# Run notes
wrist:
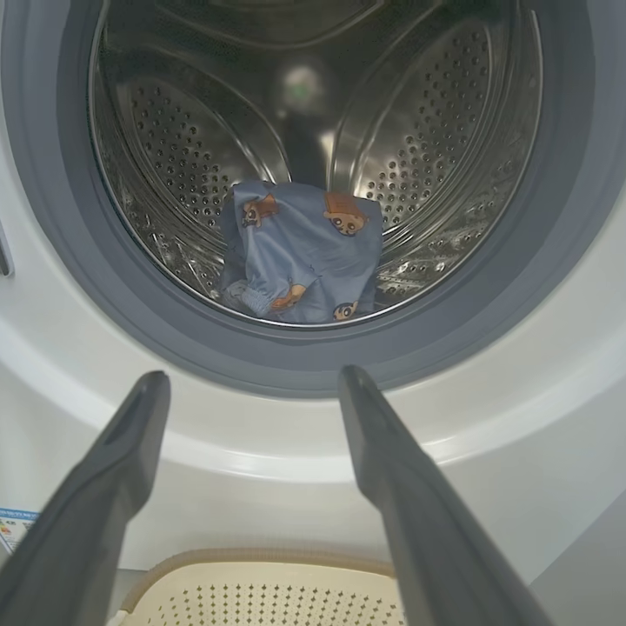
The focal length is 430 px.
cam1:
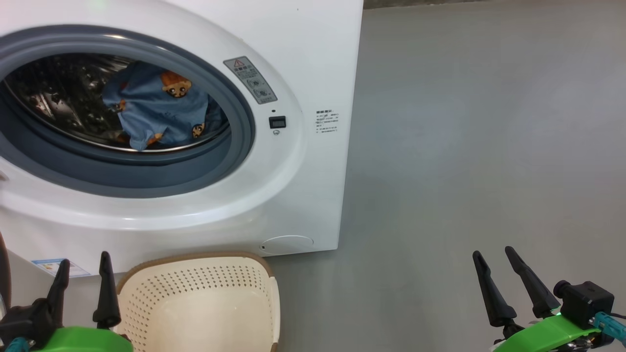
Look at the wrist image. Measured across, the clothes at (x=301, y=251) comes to 15.5 cm.
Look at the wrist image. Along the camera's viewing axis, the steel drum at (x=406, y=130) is 56.6 cm out.
